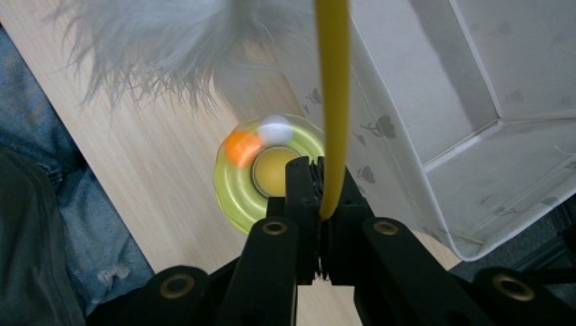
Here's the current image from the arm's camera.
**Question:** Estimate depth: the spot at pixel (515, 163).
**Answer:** It's 31.4 cm away.

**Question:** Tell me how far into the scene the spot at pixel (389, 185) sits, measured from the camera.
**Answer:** Around 25.9 cm.

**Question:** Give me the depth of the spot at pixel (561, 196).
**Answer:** About 23.3 cm.

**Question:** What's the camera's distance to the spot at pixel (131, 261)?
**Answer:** Depth: 38.4 cm.

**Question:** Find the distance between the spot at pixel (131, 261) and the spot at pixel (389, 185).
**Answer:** About 33.8 cm.

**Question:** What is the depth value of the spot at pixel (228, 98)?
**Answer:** It's about 37.9 cm away.

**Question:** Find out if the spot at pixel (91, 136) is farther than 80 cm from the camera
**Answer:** No.

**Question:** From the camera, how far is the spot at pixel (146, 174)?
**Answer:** About 36.3 cm from the camera.

